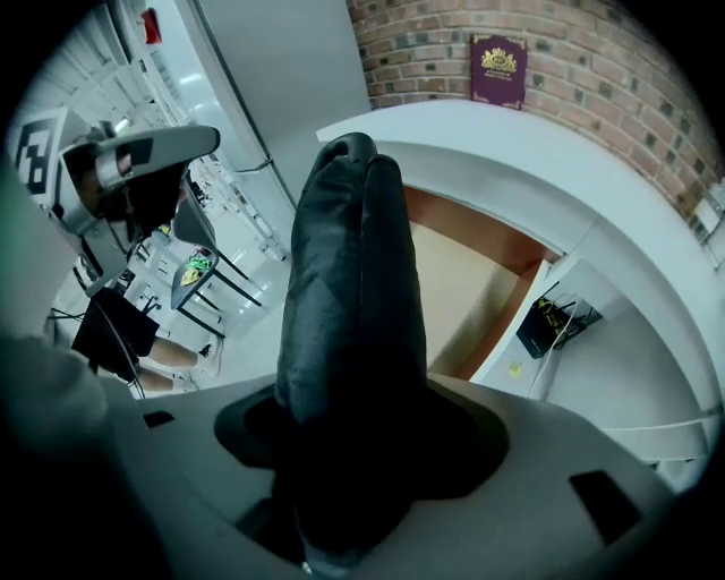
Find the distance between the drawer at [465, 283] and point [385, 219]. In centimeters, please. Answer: Just about 28.4 cm.
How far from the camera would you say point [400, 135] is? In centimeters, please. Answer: 12.8 cm, roughly.
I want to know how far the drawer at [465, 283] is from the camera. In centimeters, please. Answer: 30.4 cm, roughly.
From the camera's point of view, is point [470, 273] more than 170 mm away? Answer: yes
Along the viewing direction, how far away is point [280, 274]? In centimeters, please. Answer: It's roughly 116.4 cm from the lens.
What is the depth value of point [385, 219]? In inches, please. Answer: Close to 3.7 in.
